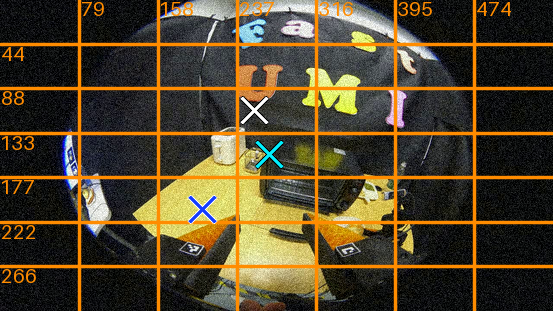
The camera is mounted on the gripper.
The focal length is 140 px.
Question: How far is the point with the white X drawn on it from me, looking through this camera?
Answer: approximately 0.788 m

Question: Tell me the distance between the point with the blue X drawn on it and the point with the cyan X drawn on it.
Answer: approximately 0.307 m

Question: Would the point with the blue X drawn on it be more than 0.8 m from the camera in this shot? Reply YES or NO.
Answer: NO

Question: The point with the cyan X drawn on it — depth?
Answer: approximately 0.414 m

